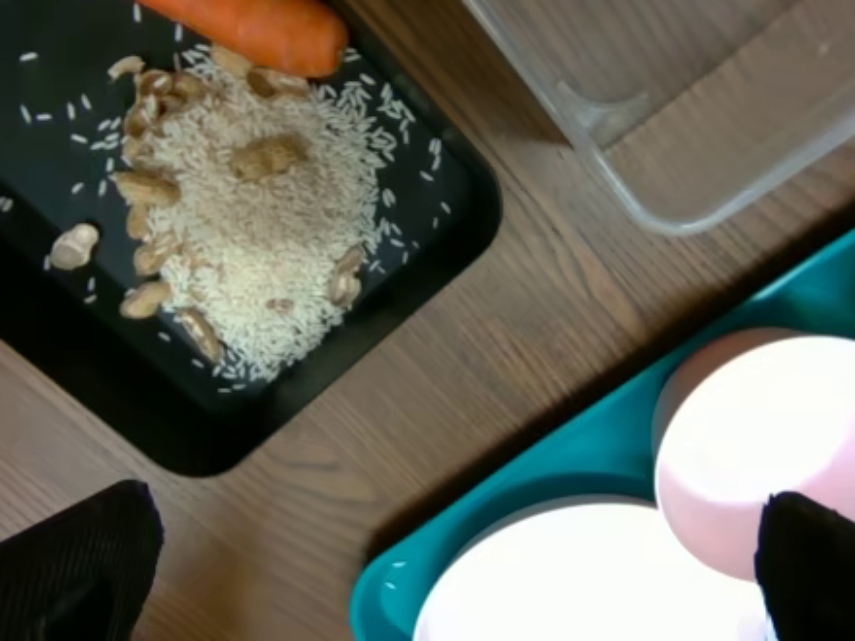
Query: Splitting the image down the middle and listing items per half, on which half's list, left or right, does the carrot appear?
(A) right
(B) left
Result: (B) left
Query: In the camera image, with column numbers increasing rightward, does the carrot have a larger or smaller column number than the gripper?
(A) larger
(B) smaller
Result: (B) smaller
Query: Which half of the photo could be discarded by mistake without losing the part of the teal tray near <595, 457>, right or left?
(A) right
(B) left
Result: (B) left
